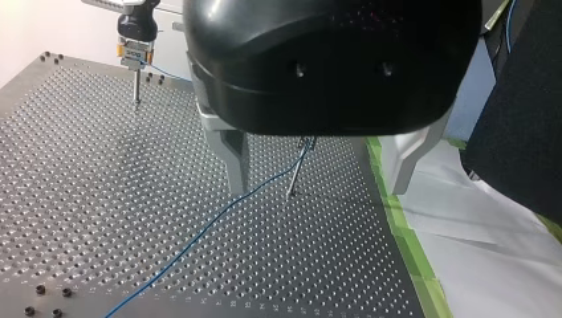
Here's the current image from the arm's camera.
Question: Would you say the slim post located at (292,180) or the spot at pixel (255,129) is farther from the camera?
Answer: The slim post located at (292,180).

